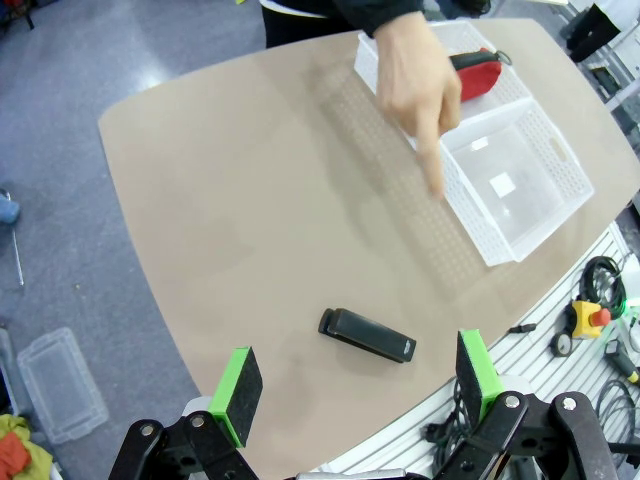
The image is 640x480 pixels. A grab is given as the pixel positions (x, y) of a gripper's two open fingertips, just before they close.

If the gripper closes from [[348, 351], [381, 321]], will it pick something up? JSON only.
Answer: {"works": true}

